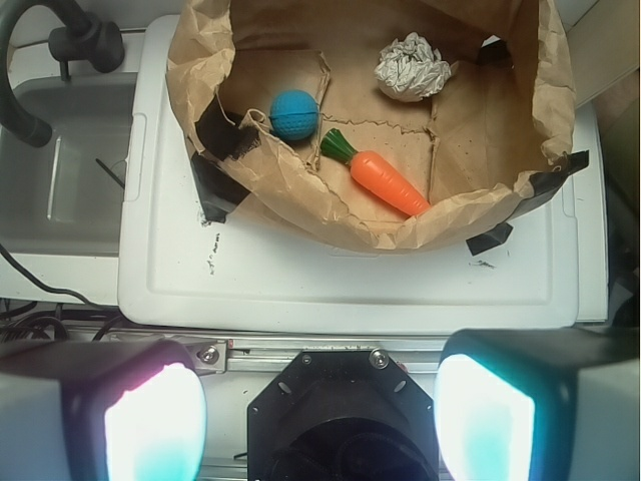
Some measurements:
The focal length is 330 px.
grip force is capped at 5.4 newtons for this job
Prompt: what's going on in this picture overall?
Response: an open brown paper bag is taped down on a white surface, with a few items inside it including a toy-looking carrot. there's a grey sink with a dark faucet off to the left. part of the robot or gripper shows along the bottom, with bright glowing areas on both sides.

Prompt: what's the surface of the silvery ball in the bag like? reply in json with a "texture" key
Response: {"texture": "crumpled and wrinkled"}

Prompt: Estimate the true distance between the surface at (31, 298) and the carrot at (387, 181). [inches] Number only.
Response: 13.6

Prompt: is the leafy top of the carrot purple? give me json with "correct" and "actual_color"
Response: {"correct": false, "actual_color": "green"}

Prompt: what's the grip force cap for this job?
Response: the grip force is capped at 5.4 newtons.

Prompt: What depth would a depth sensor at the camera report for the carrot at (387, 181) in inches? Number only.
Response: 10.5

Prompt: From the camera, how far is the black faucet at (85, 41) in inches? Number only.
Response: 11.1

